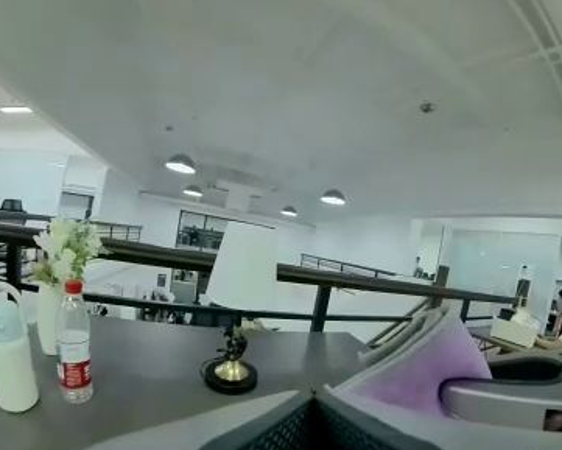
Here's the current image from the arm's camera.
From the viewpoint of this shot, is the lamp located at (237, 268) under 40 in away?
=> yes
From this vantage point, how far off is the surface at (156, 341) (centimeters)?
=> around 62.5 cm
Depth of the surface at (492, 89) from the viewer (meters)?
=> around 2.194 m
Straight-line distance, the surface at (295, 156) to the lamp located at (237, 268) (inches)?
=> around 200.4 in
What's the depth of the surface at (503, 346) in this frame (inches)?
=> around 39.7 in
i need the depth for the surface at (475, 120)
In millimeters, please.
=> around 2846 mm
